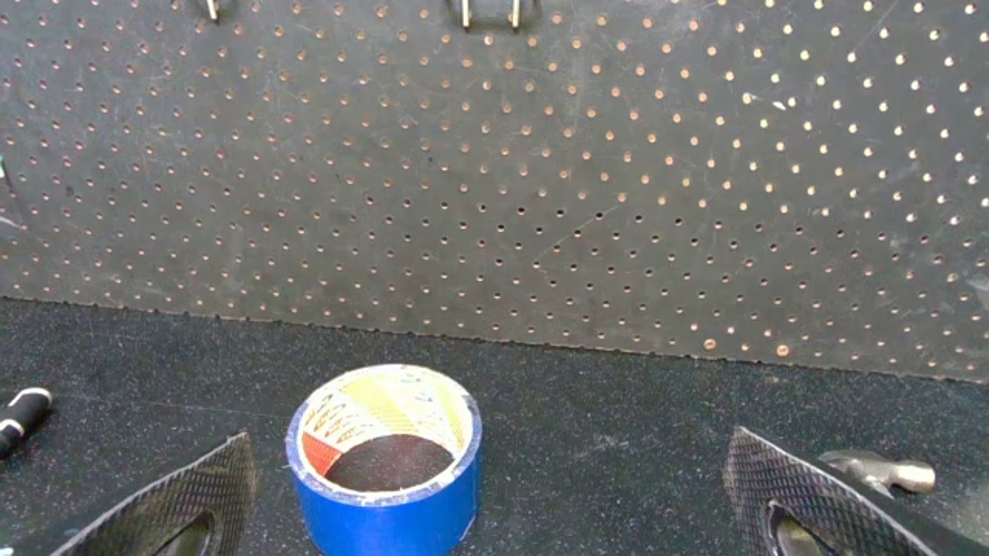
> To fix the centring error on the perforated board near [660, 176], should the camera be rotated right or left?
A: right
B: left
A
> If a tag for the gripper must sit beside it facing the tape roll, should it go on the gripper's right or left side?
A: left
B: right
A
